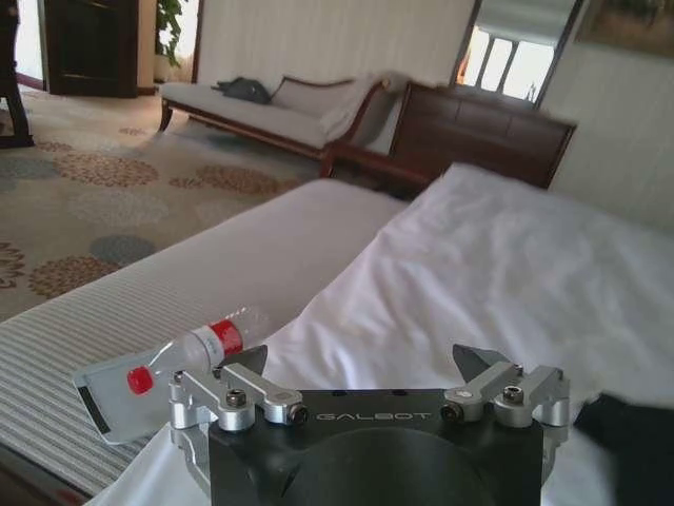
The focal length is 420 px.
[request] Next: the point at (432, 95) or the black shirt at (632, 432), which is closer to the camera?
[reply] black shirt at (632, 432)
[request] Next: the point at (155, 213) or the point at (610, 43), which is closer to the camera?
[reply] point at (155, 213)
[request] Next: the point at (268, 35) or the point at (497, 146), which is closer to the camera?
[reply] point at (497, 146)
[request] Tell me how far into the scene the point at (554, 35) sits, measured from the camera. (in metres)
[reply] 2.89
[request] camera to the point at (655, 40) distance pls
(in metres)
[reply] 2.73
